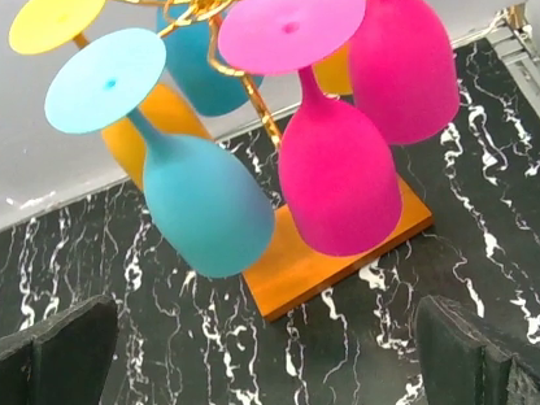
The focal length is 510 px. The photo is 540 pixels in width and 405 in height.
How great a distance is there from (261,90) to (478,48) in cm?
29.7

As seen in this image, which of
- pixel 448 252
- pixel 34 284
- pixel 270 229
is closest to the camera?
pixel 270 229

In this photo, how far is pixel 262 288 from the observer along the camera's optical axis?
563mm

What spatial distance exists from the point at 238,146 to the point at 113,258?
0.23 metres

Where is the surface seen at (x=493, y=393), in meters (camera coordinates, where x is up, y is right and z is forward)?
(-0.036, 0.043, 0.092)

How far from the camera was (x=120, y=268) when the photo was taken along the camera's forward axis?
69.1 cm

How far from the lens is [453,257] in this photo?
521mm

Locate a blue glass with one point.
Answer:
(204, 201)

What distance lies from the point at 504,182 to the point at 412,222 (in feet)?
0.37

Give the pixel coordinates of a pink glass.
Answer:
(338,178)

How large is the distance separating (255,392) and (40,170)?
0.50 metres

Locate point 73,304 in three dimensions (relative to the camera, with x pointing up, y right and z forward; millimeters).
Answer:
(-137, -263, 685)

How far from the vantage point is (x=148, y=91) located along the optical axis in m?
0.27

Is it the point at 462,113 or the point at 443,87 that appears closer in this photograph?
the point at 443,87

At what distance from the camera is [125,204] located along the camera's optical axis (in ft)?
2.49

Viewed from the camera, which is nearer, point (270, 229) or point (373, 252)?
point (270, 229)

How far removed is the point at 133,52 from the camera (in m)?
0.29

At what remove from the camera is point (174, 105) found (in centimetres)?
42.3

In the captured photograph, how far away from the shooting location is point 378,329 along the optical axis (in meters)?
0.51
